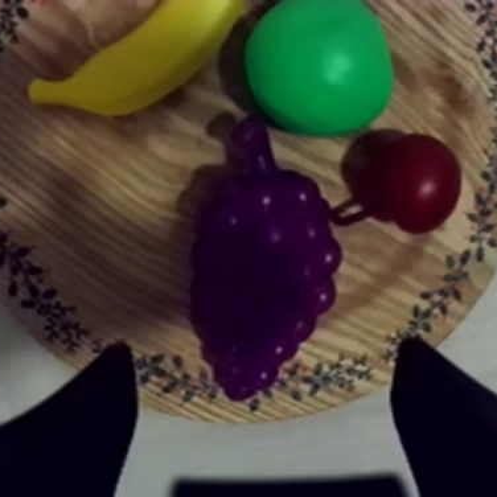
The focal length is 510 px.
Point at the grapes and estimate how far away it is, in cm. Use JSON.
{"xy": [263, 271], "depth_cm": 22.1}
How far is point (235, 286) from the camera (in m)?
0.22
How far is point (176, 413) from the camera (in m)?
0.27
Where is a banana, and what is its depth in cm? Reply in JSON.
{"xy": [142, 61], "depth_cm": 21.1}
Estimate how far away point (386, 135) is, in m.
0.27
